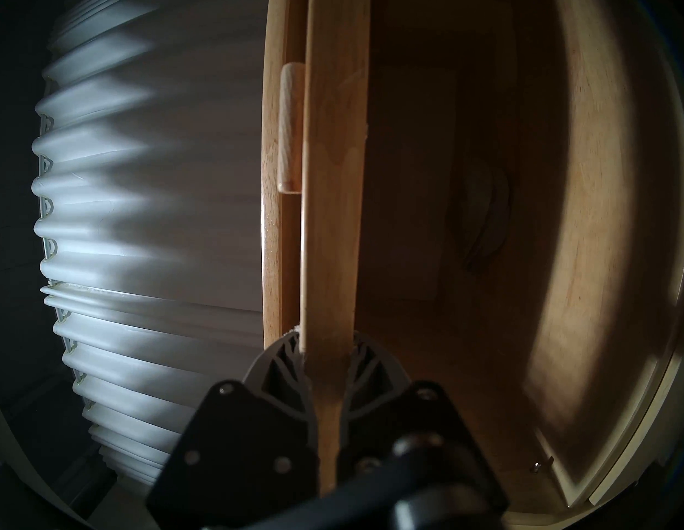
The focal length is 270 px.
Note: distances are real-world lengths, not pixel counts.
- the spot at pixel (330, 179) / the spot at pixel (131, 228) distance: 53.4 in
- the spot at pixel (131, 228) z distance from camera: 42.0 in
- farther object (the spot at pixel (513, 259) | the spot at pixel (330, 179)): the spot at pixel (513, 259)
- the spot at pixel (145, 136) rearward offset from the spot at pixel (400, 215): 21.1 in
- the spot at pixel (478, 363) range from camera: 10.5 in
- estimated depth of the spot at pixel (419, 147): 15.8 in
